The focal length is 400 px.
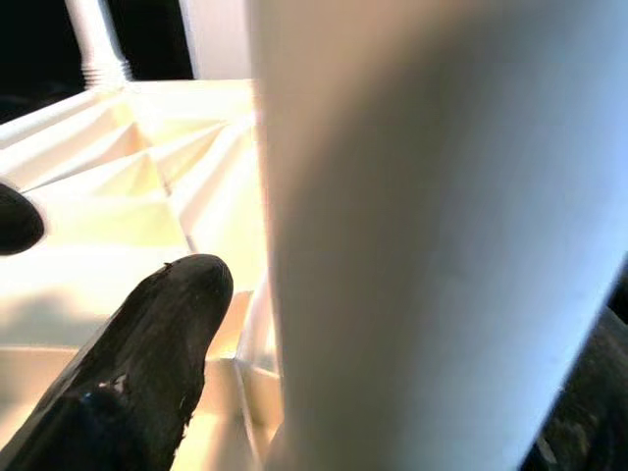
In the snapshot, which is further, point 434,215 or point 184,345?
point 184,345

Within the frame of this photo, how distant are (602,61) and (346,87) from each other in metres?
0.03

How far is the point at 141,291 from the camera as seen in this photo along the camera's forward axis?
0.07 metres

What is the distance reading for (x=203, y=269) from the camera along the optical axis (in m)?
0.09

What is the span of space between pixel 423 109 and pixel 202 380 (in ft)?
0.20

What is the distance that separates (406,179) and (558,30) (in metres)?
0.02

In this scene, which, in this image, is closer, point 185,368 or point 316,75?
point 316,75

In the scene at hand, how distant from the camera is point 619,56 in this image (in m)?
0.04

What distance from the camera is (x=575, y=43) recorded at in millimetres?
40

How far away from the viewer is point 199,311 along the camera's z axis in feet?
0.25

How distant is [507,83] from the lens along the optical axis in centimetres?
4.2

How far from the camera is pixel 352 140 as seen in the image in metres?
0.05

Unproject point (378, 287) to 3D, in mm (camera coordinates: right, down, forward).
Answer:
(9, 8, 54)

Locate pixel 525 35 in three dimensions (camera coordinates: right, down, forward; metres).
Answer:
(0.022, -0.020, 0.040)

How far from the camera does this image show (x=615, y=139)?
42 millimetres

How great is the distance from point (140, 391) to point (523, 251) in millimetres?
58

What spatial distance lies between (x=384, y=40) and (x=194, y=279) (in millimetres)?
58

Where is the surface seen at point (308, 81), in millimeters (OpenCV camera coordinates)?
(-1, -17, 45)

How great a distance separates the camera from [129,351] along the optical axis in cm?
6.1
